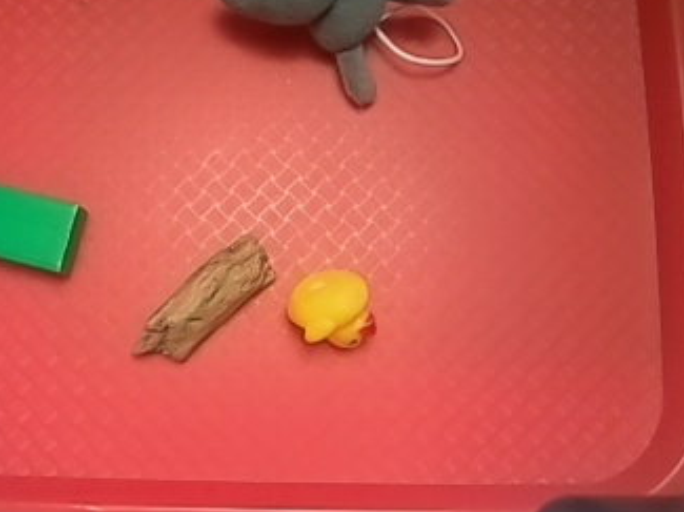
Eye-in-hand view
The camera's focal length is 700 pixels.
[request] Estimate the real-world distance between the green block at [9, 224] and point [247, 43].
[reply] 13.1 centimeters.
[request] Depth of the red tray at [217, 485] from the viewer?
[reply] 27.9 centimeters.
[request] Estimate how far from the lens the green block at [9, 224] is.
[reply] 27.5 centimeters.
[request] Estimate the distance from the camera to point [215, 135].
[reply] 30.5 centimeters.
